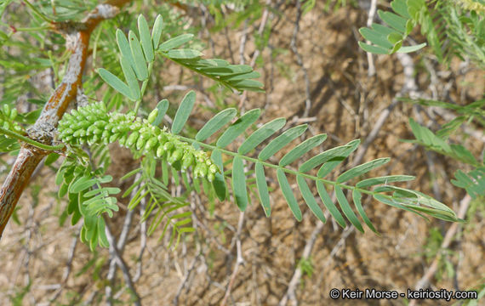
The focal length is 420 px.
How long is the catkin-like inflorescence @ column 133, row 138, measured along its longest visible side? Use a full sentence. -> In real life, the catkin-like inflorescence @ column 133, row 138 is about 1.5 inches long.
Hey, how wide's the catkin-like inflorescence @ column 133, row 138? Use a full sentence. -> Side to side, the width of the catkin-like inflorescence @ column 133, row 138 is about 0.3 inches.
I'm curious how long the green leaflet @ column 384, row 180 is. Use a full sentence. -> The true length of the green leaflet @ column 384, row 180, not its pixel size, is 0.7 inches.
